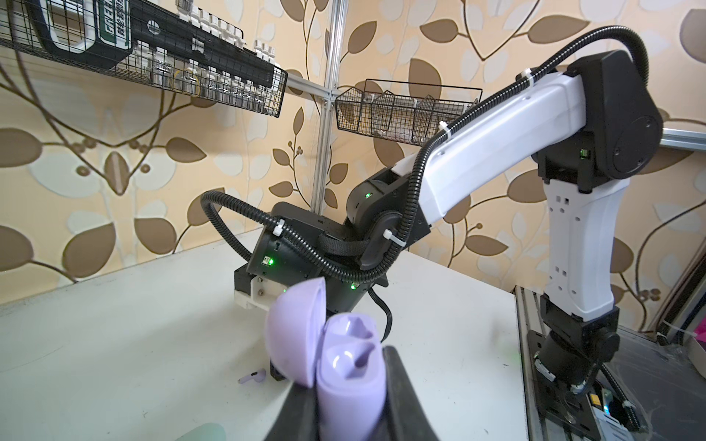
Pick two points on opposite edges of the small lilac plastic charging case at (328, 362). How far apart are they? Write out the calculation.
True size ≈ 2.8 cm
Opposite edges: (297, 383), (376, 331)
Size in the image = √((376 - 297)² + (383 - 331)²) = 95 px
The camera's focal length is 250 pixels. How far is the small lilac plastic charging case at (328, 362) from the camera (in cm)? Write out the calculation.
Depth = focal length · true size / size in the image = 250 · 2.8 / 95 = 7.4 cm
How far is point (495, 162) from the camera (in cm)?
23.7
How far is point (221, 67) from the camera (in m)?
0.414
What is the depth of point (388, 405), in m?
0.062
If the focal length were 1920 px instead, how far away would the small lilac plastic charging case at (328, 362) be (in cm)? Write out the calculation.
Depth = focal length · true size / size in the image = 1920 · 2.8 / 95 = 56.6 cm
